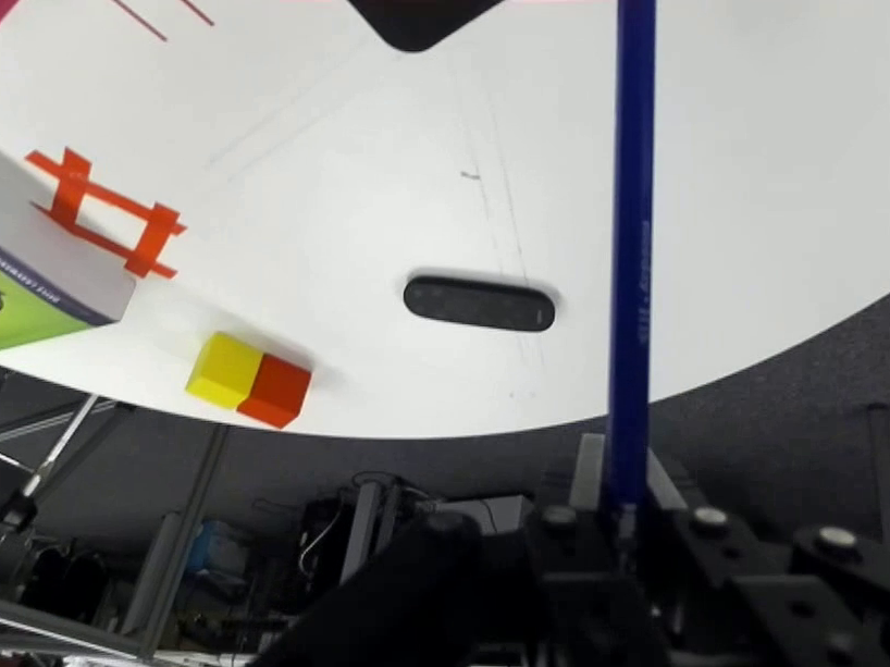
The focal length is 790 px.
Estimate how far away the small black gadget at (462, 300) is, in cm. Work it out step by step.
Physical size ≈ 11.8 cm
Edges: (402, 294), (555, 311)
Size in the image = √((555 - 402)² + (311 - 294)²) = 154 px
Depth = focal length × physical size / size in the image = 790 × 11.8 / 154 = 60.5 cm
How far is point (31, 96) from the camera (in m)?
0.51
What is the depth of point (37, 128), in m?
0.53
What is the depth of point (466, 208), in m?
0.53
